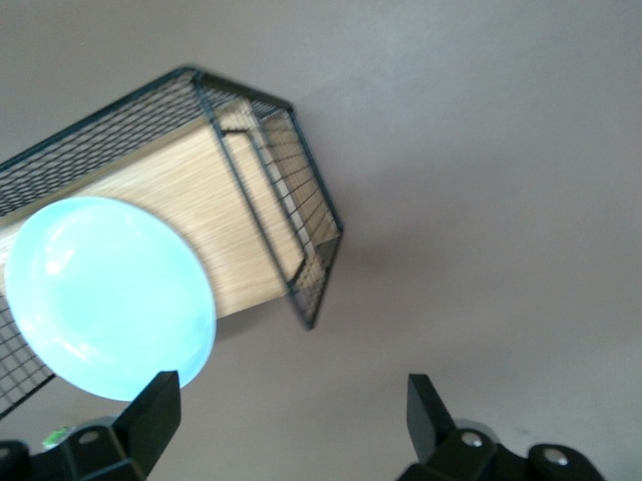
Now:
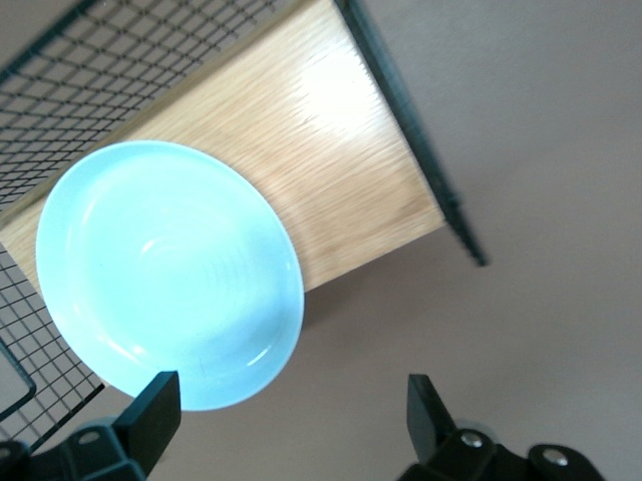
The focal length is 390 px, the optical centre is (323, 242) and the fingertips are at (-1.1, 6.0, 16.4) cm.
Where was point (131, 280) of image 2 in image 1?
[82, 297]
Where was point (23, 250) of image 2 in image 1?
[1, 259]
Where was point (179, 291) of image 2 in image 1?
[120, 308]
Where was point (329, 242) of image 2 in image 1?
[239, 283]
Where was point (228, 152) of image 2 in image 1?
[166, 209]
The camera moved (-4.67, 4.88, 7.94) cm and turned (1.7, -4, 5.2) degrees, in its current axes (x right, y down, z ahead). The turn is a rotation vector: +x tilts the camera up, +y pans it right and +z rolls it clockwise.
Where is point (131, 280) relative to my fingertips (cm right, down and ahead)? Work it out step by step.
Same point in image 1: (82, 297)
Lens distortion: small
With the camera's turn undone = (82, 297) rotated by (-1.7, 4, -5.2) degrees = (123, 326)
Parallax in y = 326 - 280 = 46 px
Pixels from centre = 326 - 242 = 84 px
Depth = (focal length * move down - pixels from centre * move ahead) / parallax = (390 * 4.88 - 84 * 7.94) / 46 = (1903.2 - 666.96) / 46 = 1236.24 / 46 = 26.9 cm
Right of the camera = (x - centre x) * depth / focal length = (131 - 323) * 26.9 / 390 = -13.2 cm
Down from the camera = (y - centre y) * depth / focal length = (280 - 242) * 26.9 / 390 = 2.6 cm
Offset = (right, down, depth) - fingertips = (-13.2, 2.6, 26.9) - (-1.1, 6.0, 16.4) = (-12.1, -3.4, 10.5) cm
Between the fingers? no
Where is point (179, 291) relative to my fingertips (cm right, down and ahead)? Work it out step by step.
Same point in image 1: (120, 308)
Lens distortion: small
With the camera's turn undone = (120, 308) rotated by (-1.7, 4, -5.2) degrees = (159, 334)
Parallax in y = 334 - 291 = 43 px
Pixels from centre = 334 - 242 = 92 px
Depth = (focal length * move down - pixels from centre * move ahead) / parallax = (390 * 4.88 - 92 * 7.94) / 43 = (1903.2 - 730.48) / 43 = 1172.72 / 43 = 27.3 cm
Right of the camera = (x - centre x) * depth / focal length = (179 - 323) * 27.3 / 390 = -10.1 cm
Down from the camera = (y - centre y) * depth / focal length = (291 - 242) * 27.3 / 390 = 3.4 cm
Offset = (right, down, depth) - fingertips = (-10.1, 3.4, 27.3) - (-1.1, 6.0, 16.4) = (-9.0, -2.6, 10.9) cm
Between the fingers? no
